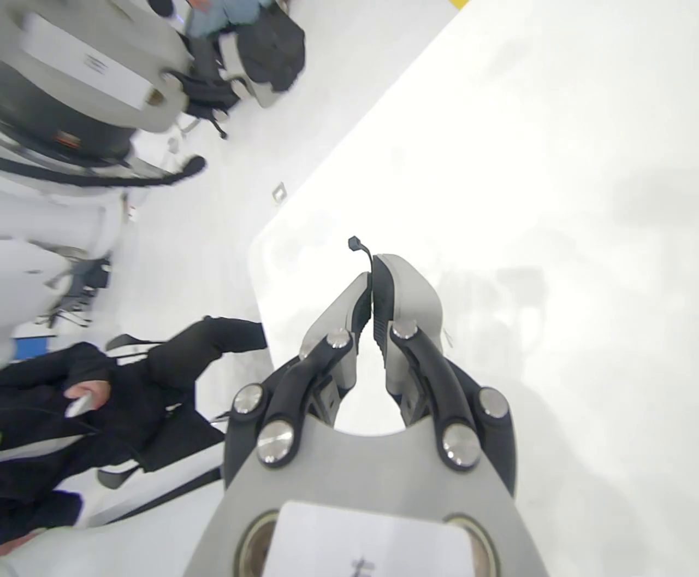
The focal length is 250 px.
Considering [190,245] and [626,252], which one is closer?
[626,252]

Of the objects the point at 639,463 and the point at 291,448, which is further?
the point at 639,463

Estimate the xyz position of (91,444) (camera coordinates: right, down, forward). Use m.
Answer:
(-0.876, 0.547, 0.759)

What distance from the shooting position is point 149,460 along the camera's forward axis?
0.796m

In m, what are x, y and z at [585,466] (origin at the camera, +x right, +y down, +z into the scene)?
(0.162, 0.148, 0.184)

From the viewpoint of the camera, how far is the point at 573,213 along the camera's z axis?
20.4 cm

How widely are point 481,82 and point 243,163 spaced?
1969 millimetres

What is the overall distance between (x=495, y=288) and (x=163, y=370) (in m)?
1.187

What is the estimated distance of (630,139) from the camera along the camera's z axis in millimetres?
189

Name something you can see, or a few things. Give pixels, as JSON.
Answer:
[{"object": "zip tie", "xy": [360, 247]}]

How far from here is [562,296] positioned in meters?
0.202

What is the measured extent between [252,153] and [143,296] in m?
2.198

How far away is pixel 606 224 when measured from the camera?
0.191 metres

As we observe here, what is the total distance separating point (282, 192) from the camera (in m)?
1.527

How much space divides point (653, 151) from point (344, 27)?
175.1 centimetres

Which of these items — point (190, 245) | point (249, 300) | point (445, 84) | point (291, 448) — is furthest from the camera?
point (190, 245)

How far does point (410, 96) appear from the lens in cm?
31.1

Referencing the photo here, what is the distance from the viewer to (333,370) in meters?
0.079
